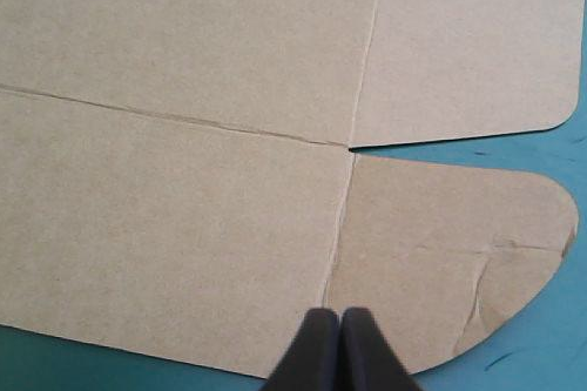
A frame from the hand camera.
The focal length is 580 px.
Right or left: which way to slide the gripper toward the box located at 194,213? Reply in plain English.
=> Left!
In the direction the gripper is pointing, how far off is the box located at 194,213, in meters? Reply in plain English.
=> Looks like 0.12 m.
